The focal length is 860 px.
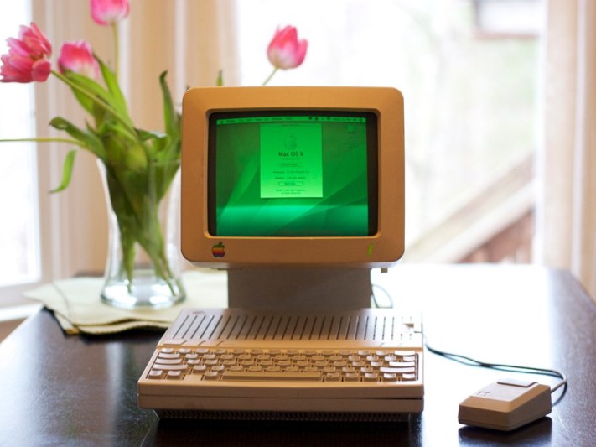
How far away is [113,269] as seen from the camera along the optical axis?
1.47 metres

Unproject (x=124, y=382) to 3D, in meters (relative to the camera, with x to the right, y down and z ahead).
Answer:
(-0.22, 0.21, 1.11)

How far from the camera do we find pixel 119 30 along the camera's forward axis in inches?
86.3

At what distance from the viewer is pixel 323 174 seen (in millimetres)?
1116

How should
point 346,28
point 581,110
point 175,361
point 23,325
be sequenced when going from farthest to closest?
point 346,28
point 581,110
point 23,325
point 175,361

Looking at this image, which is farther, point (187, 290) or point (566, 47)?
point (566, 47)

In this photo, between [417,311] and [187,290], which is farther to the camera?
[187,290]

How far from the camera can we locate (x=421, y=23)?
10.1 ft

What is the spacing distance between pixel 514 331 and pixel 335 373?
0.49 m

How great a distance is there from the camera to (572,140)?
2.27 metres

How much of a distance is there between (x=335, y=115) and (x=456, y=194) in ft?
7.45

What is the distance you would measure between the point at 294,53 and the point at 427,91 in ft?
5.95

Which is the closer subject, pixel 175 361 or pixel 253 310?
pixel 175 361

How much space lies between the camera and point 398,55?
3.06 m

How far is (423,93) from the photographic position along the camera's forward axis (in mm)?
3143

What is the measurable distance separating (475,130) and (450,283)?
1668 millimetres

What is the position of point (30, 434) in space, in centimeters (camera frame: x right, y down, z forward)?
(-29, 23, 93)

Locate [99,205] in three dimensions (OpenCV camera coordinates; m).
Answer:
(-0.53, -0.05, 2.30)

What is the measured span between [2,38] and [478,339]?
1553 mm

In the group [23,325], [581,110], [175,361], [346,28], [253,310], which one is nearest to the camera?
[175,361]

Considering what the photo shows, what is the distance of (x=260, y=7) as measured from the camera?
7.76 ft

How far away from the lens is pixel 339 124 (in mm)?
1123

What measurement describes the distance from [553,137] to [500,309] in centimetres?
93
